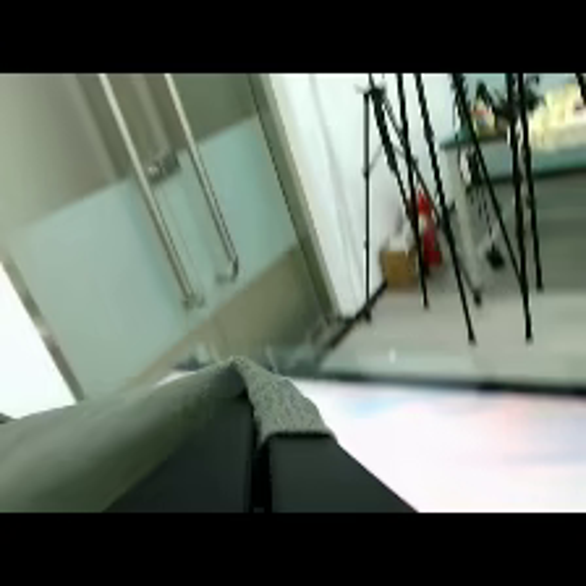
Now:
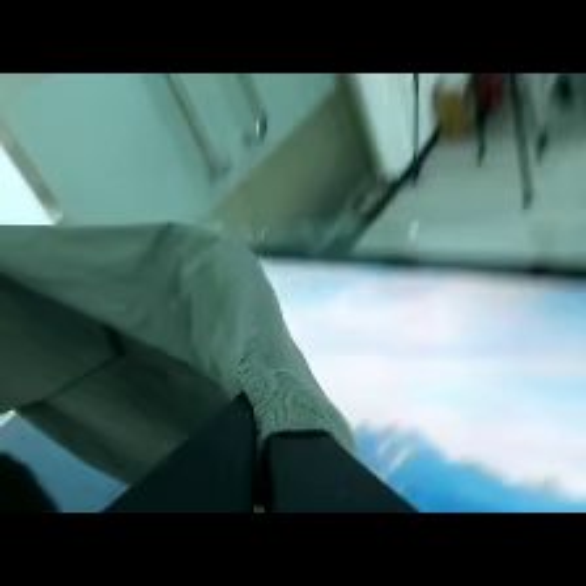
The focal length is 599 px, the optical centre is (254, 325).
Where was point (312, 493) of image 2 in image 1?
on the gripper
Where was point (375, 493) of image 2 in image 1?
on the gripper
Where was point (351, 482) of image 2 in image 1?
on the gripper
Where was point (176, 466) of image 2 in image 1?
on the gripper
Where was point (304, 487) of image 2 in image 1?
on the gripper
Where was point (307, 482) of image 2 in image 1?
on the gripper
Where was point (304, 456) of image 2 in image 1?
on the gripper
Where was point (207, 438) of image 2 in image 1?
on the gripper
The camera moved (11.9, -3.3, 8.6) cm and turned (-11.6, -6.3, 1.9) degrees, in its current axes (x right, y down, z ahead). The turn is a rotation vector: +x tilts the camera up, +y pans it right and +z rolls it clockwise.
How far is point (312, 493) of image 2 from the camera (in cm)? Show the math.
In image 1: it moves with the camera, so can't triangulate
Estimated depth ≈ 12.9 cm
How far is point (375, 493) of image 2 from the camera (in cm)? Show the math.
In image 1: it moves with the camera, so can't triangulate
Estimated depth ≈ 12.8 cm
